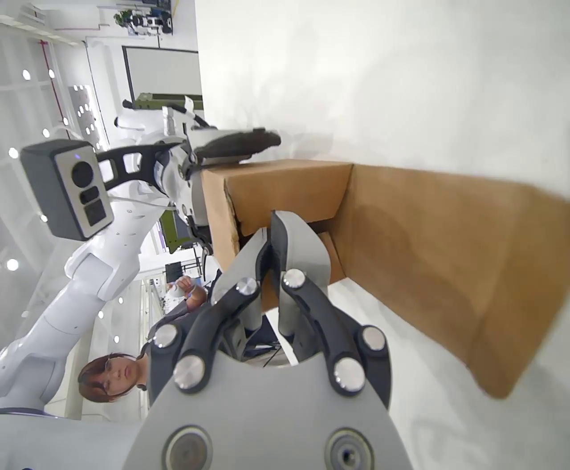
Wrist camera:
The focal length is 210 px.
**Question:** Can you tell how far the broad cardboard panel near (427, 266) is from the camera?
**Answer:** 95 mm

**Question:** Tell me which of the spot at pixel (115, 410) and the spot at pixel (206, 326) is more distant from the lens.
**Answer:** The spot at pixel (115, 410)

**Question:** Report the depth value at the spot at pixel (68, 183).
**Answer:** 130 mm

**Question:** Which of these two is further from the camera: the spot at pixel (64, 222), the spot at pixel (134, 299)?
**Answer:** The spot at pixel (134, 299)

